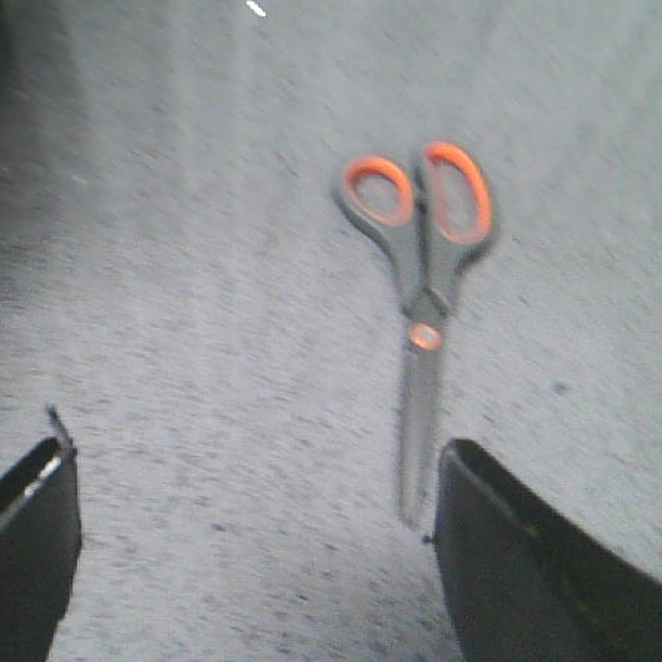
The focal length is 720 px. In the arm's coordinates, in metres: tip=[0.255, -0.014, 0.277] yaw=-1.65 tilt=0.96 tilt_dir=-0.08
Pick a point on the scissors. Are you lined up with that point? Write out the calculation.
Scissors: pixel (419, 307)
Going straight down, the gripper lands at: (280, 648)
Offset right in the picture ~ 0.068 m
Offset up in the picture ~ 0.136 m
Picture right, in the arm's axes = (cos(yaw), sin(yaw)) = (cos(-1.65), sin(-1.65)) = (-0.079, -0.997)
Picture up, in the arm's axes = (-sin(yaw), cos(yaw)) = (0.997, -0.079)
Move = offset right * picture right + offset up * picture up = 0.068 * (-0.079, -0.997) + 0.136 * (0.997, -0.079) = (0.130, -0.079) m
Goal = tip + move = (0.255, -0.014) + (0.130, -0.079) = (0.385, -0.093) m
Distance to move = sqrt(0.130**2 + (-0.079)**2) = 0.152 m
Lined up (within 0.02 m)? 0.152 >= 0.02, so no
